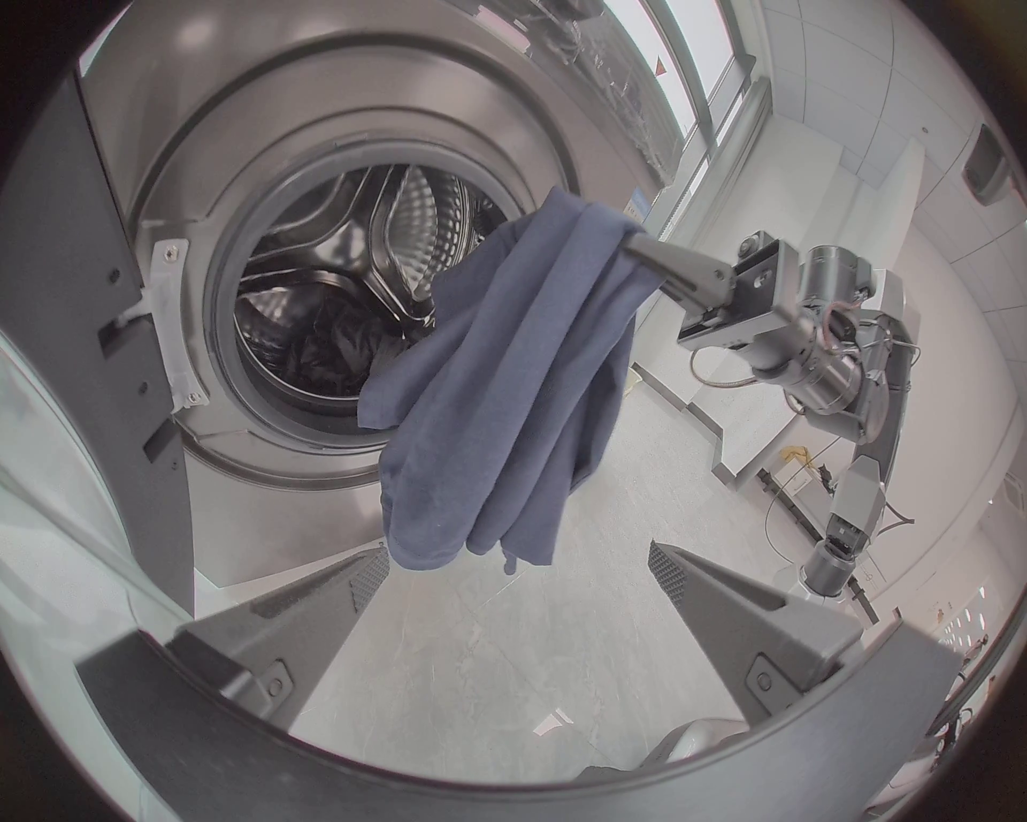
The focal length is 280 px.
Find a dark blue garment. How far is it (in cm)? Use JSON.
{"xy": [504, 403], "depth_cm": 16.4}
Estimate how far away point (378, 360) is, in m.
0.39
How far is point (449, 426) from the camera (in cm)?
18.2
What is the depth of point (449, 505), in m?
0.19
